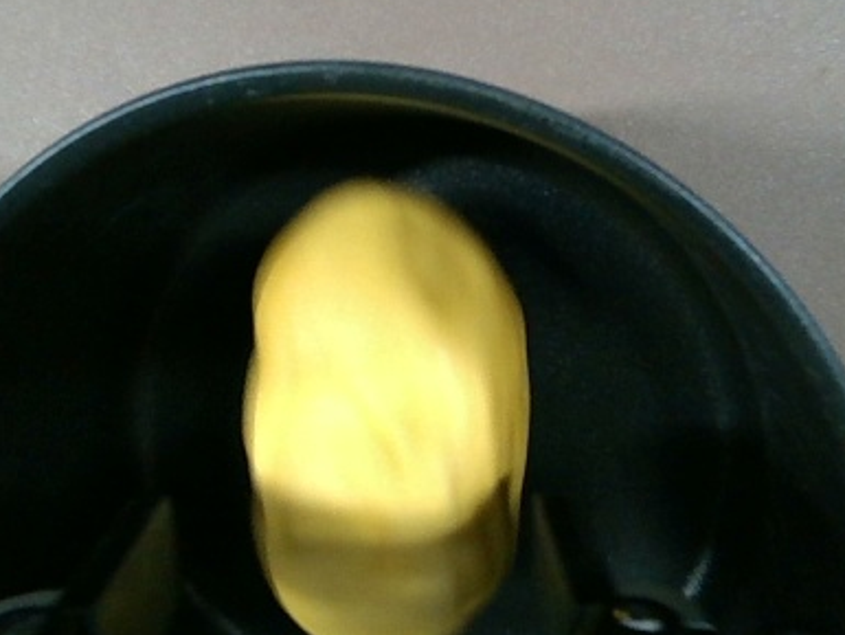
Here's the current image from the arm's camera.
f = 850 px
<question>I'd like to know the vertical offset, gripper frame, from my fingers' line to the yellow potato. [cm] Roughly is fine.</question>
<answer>Up: 3 centimetres</answer>
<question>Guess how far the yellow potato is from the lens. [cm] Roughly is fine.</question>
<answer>14 centimetres</answer>
